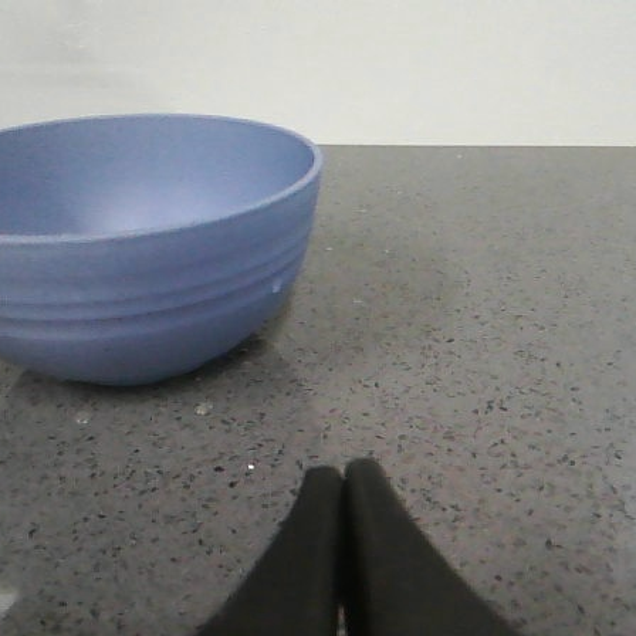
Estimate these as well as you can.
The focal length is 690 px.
How far to the left or right of where the gripper is pointing is the blue bowl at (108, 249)? Give it in cm. Count right as positive.
Answer: -6.3
Along the tool's pointing axis, how far past the tip is the blue bowl? Give it in cm.
Answer: 8.5
In this camera frame, is the blue bowl above or below where the gripper is pointing, i.e. should it move up or down?
Answer: up
